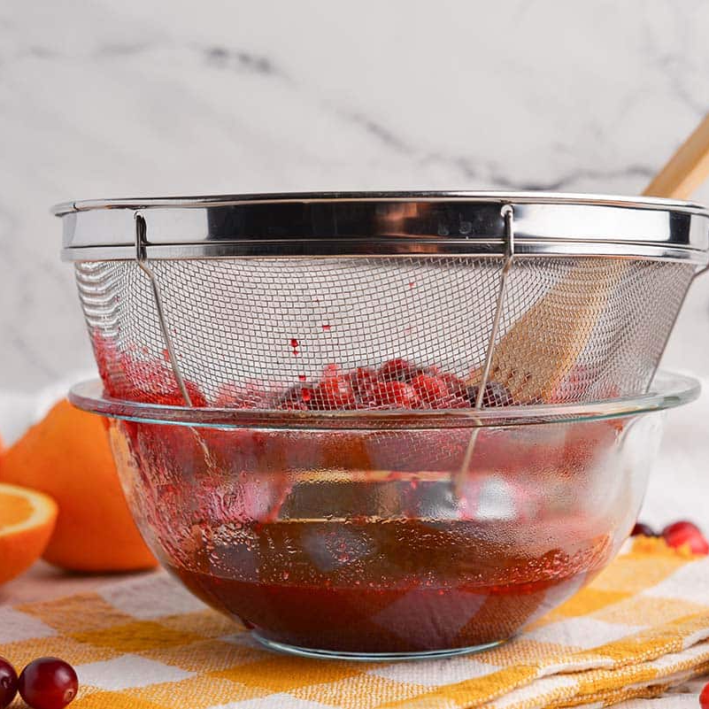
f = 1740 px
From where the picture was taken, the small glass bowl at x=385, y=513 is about 0.526 meters away.
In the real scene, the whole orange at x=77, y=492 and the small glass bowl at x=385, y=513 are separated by 0.220 meters, point to point.
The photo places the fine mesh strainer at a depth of 0.526 meters.
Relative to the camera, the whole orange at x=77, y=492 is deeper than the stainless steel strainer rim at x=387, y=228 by 0.209 meters.
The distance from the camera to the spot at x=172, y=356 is 0.548 meters.
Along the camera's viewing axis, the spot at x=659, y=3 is 0.907 meters out.
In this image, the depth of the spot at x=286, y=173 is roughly 0.918 meters.
